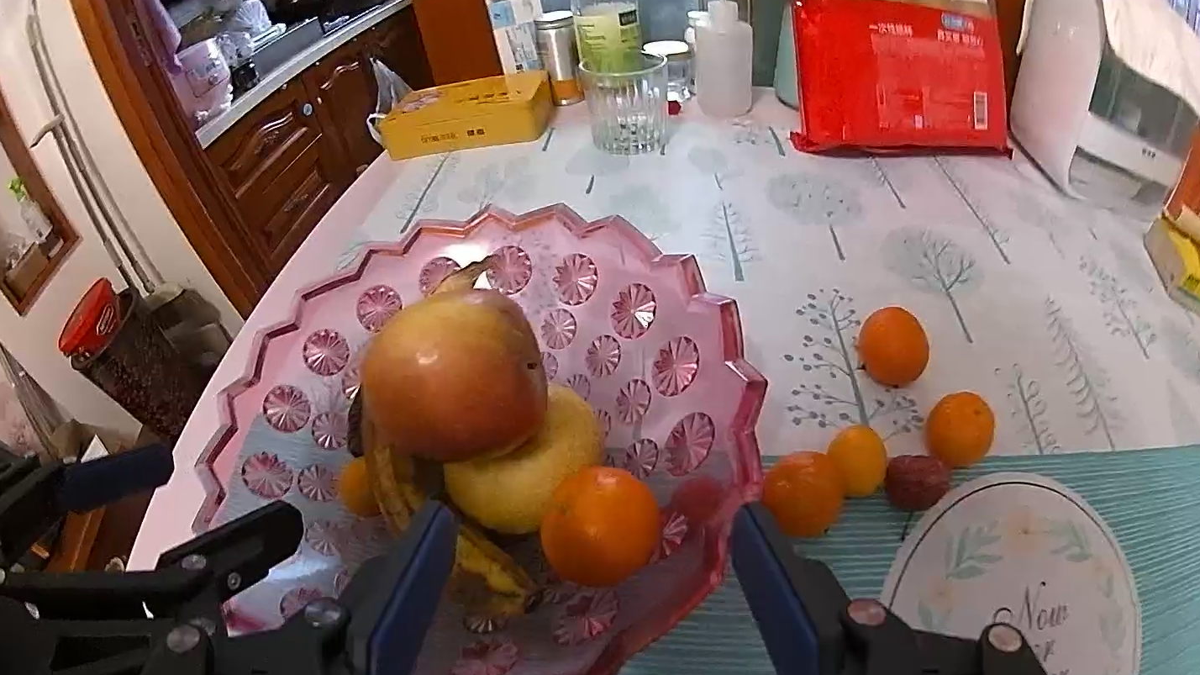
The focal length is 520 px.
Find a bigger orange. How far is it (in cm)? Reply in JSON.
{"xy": [600, 524], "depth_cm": 17.2}
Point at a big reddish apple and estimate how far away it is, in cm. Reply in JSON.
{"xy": [457, 377], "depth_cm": 15.7}
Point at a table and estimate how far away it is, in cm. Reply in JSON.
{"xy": [1011, 267], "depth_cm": 31.7}
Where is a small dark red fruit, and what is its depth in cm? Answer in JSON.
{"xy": [914, 482], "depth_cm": 20.6}
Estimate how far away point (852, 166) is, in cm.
41.6
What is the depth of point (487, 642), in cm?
17.8
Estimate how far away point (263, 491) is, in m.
0.221
